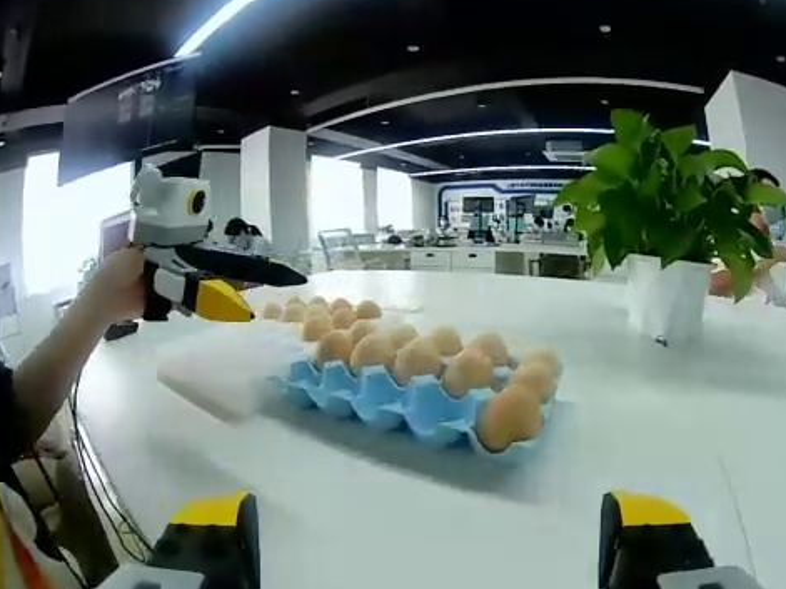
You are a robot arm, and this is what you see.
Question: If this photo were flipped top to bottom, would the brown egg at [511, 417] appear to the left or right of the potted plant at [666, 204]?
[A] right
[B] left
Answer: B

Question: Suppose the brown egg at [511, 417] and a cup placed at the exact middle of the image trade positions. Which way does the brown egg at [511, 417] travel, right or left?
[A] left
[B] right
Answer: A

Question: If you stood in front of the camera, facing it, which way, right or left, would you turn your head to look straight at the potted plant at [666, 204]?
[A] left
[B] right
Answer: A

